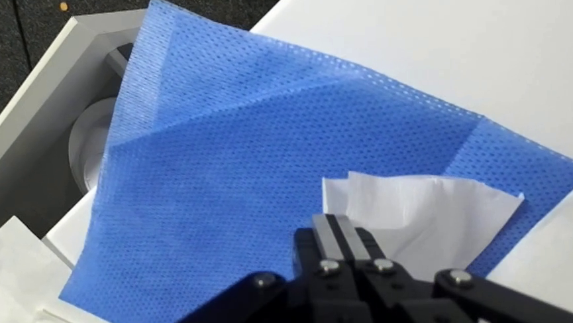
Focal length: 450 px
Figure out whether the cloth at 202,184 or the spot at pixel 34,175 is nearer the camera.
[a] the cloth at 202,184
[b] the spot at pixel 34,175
a
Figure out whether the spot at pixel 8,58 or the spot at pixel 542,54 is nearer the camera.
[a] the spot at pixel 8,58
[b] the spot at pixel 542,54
b
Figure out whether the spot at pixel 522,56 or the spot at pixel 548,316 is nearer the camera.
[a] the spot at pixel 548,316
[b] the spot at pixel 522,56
a
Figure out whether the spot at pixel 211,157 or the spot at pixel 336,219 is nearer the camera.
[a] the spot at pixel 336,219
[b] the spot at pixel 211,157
a
